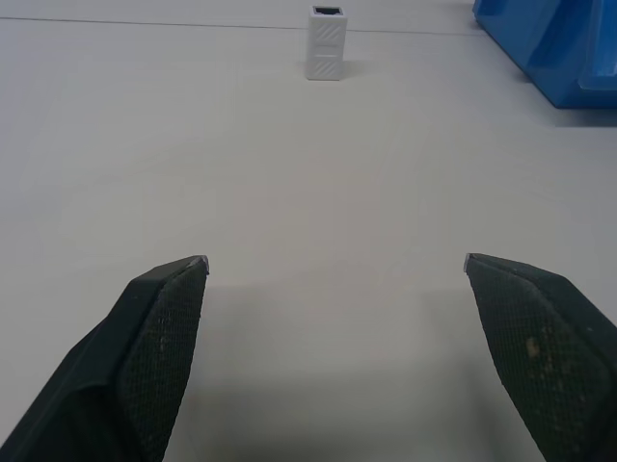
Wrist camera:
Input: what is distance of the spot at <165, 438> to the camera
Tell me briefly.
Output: The spot at <165, 438> sits about 2.8 in away.
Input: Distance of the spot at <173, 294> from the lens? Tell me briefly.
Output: Its depth is about 3.0 in.
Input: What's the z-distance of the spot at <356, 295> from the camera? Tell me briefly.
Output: 4.8 in from the camera.
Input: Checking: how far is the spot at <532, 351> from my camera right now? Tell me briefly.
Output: Looks like 2.8 in.
